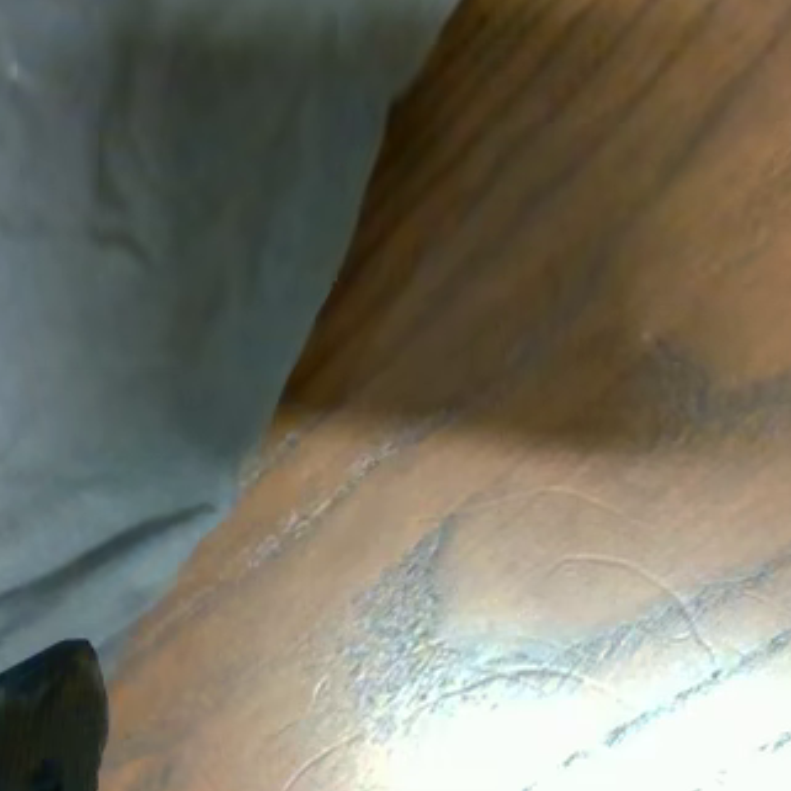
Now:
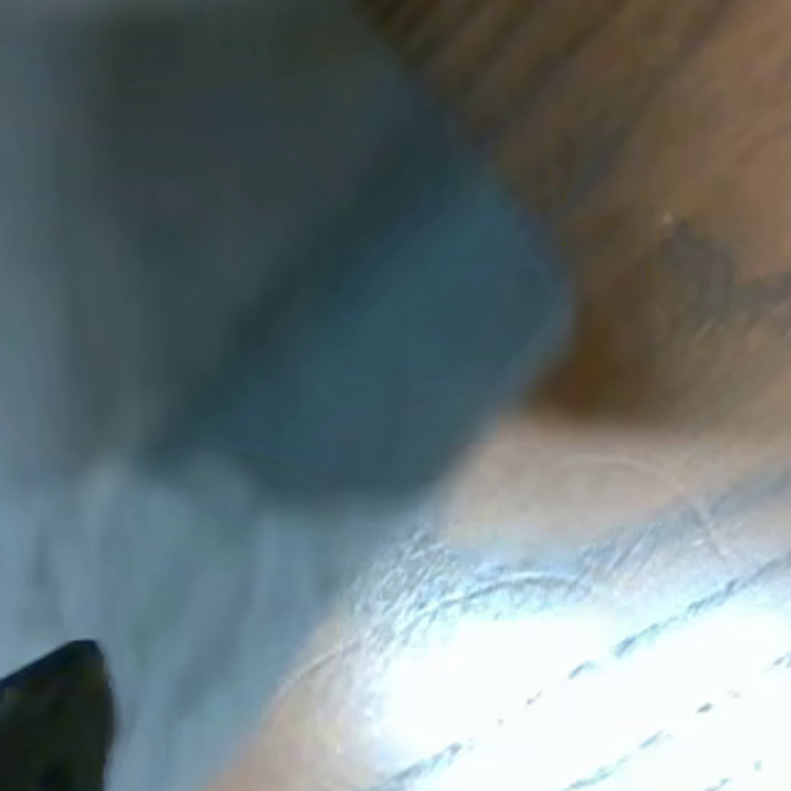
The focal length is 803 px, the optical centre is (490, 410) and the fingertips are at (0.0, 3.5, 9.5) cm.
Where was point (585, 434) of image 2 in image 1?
[574, 534]
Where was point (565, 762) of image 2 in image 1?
out of view
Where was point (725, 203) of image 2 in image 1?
[699, 321]
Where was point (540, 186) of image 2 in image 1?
[528, 309]
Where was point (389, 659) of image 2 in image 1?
[391, 750]
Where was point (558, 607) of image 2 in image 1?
[551, 697]
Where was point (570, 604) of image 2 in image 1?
[563, 695]
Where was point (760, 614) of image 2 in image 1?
[743, 702]
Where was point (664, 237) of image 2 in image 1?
[643, 353]
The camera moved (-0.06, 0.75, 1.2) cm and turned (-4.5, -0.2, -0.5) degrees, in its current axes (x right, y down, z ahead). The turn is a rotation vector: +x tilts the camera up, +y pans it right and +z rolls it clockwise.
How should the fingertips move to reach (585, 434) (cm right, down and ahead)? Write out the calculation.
Match in image 1: (574, 534)
Lens distortion: small
With the camera's turn undone = (574, 534) rotated by (4.5, 0.2, 0.5) degrees = (575, 471)
Disparity in y = 471 - 434 = 37 px
Pixels from centre = 471 - 410 = 61 px
Depth = (focal length * move down - pixels from centre * move ahead) / disparity = (803 * 0.75 - 61 * 1.2) / 37 = (602.25 - 73.2) / 37 = 529.05 / 37 = 14.3 cm
Right of the camera = (x - centre x) * depth / focal length = (585 - 490) * 14.3 / 803 = 1.7 cm
Down from the camera = (y - centre y) * depth / focal length = (434 - 410) * 14.3 / 803 = 0.4 cm
From the fingertips = (right, down, depth) - fingertips = (1.7, 0.4, 14.3) - (0.0, 3.5, 9.5) = (1.7, -3.1, 4.8) cm
Between the fingers? no
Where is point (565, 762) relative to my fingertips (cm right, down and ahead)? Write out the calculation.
Match in image 1: out of view, so can't triangulate
Estimated depth ~ 15.8 cm
Right of the camera = (x - centre x) * depth / focal length = (565 - 490) * 15.8 / 803 = 1.5 cm
Down from the camera = (y - centre y) * depth / focal length = (762 - 410) * 15.8 / 803 = 6.9 cm
From the fingertips = (right, down, depth) - fingertips = (1.5, 6.9, 15.8) - (0.0, 3.5, 9.5) = (1.5, 3.4, 6.3) cm
Between the fingers? no
